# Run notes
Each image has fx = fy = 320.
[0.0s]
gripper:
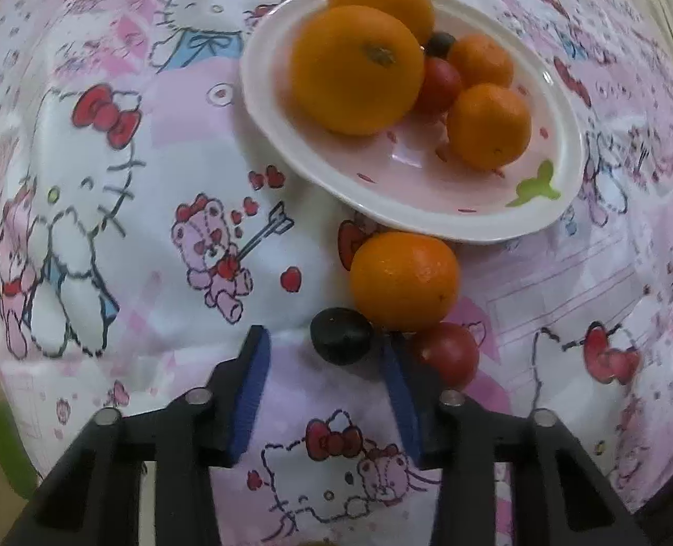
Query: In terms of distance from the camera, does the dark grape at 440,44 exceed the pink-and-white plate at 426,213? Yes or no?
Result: yes
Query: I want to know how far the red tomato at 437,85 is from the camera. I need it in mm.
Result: approx. 135 mm
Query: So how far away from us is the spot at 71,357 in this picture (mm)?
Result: approx. 98 mm
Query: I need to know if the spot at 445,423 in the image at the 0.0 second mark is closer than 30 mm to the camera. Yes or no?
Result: no
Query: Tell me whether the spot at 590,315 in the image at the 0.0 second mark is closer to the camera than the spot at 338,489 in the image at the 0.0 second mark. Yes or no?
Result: no
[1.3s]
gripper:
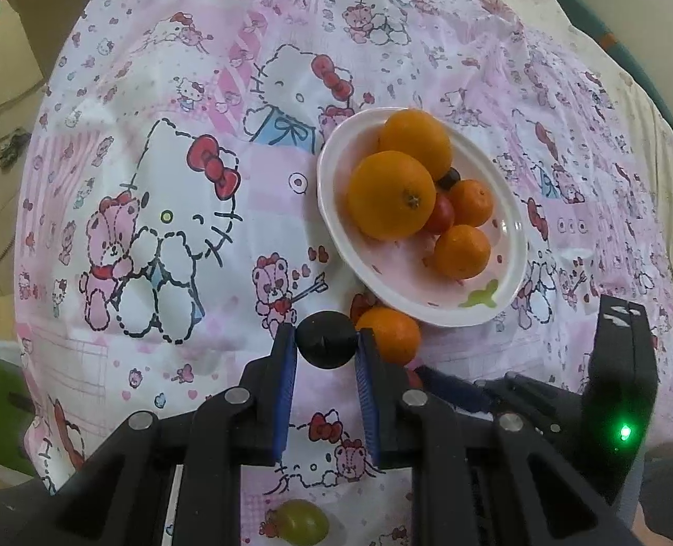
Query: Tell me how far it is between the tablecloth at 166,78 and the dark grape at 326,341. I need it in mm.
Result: approx. 218 mm
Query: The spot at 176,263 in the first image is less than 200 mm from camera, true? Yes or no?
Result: yes
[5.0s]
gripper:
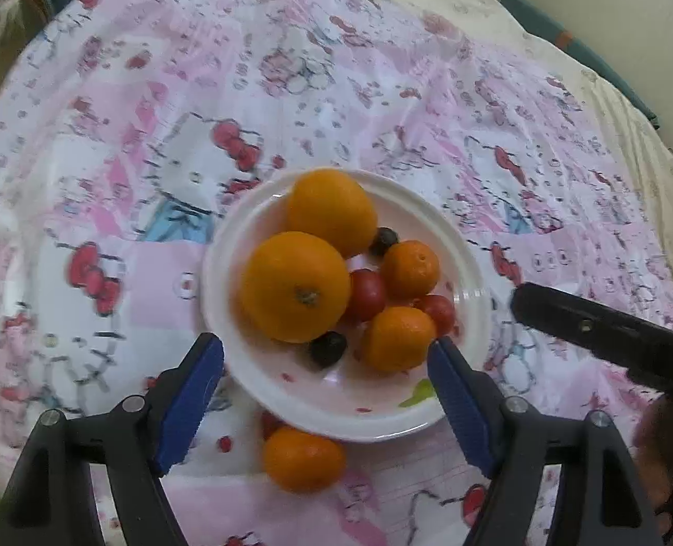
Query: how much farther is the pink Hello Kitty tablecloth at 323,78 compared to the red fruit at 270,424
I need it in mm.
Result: approx. 128 mm
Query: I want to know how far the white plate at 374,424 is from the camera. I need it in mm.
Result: approx. 165 mm
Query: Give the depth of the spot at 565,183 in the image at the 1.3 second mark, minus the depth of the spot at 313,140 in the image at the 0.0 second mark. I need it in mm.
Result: 206 mm
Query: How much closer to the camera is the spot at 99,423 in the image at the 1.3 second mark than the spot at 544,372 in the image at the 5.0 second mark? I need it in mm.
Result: 106 mm
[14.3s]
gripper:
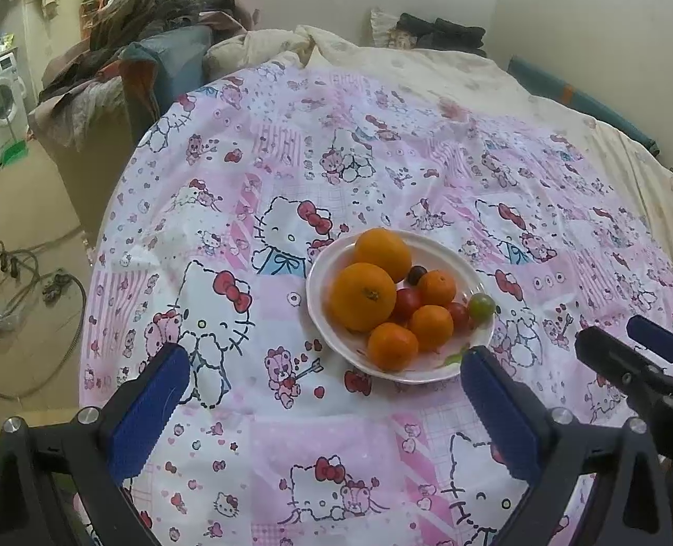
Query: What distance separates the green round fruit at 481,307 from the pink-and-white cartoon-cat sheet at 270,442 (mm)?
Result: approx. 231 mm
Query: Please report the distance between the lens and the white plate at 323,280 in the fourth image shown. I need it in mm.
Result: approx. 326 mm
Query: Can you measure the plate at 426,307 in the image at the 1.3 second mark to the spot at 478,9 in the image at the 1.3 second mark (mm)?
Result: approx. 641 mm
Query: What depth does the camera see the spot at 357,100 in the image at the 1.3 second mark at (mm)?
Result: approx. 261 mm
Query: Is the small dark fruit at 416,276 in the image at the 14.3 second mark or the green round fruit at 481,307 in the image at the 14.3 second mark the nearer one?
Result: the green round fruit
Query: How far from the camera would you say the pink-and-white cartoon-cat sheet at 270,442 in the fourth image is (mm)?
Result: approx. 215 mm
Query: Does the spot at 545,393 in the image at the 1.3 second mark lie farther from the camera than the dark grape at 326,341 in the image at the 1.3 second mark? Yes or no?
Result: yes
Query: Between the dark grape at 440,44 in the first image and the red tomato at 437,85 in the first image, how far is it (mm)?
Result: approx. 62 mm
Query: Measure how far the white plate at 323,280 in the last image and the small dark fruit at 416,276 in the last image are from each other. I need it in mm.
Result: approx. 109 mm
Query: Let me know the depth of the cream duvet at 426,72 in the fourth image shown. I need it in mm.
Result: approx. 1031 mm
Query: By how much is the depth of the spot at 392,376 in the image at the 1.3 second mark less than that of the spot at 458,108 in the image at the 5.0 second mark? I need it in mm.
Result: 285 mm
